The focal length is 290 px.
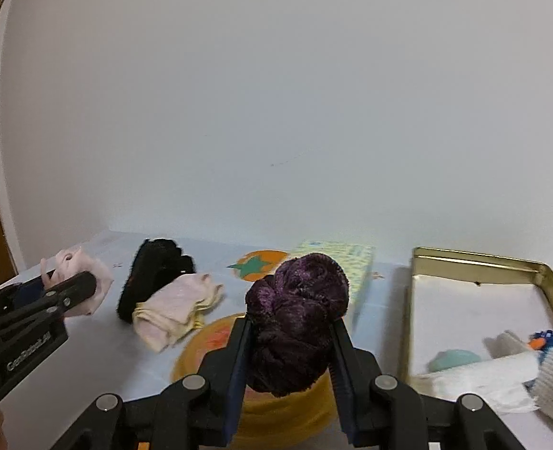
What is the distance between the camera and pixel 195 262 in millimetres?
441

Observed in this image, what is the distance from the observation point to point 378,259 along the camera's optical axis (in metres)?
0.40

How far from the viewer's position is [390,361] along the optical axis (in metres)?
0.22

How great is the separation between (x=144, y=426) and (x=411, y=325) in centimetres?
18.8

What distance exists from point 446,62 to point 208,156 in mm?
383

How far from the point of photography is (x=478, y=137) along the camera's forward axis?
0.29 m

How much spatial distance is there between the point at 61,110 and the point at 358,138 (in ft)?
2.52

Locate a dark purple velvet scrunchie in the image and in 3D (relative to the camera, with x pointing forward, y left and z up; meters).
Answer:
(295, 323), at (0.098, -0.007, -0.035)

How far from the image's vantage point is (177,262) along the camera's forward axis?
14.22 inches

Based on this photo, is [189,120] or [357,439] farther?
[189,120]

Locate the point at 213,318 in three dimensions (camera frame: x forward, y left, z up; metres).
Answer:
(0.299, 0.068, -0.099)

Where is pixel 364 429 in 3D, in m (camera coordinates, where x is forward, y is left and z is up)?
(0.057, -0.022, -0.050)

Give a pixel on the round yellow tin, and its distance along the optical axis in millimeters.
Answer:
[279,419], 130 millimeters

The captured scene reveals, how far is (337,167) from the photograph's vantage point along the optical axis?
38.7 cm

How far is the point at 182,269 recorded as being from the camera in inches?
14.13

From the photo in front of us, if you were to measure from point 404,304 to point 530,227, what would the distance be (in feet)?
0.74

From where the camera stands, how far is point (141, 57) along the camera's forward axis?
448 millimetres

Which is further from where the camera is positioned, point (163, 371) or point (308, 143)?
point (308, 143)

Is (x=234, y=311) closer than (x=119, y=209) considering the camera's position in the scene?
Yes
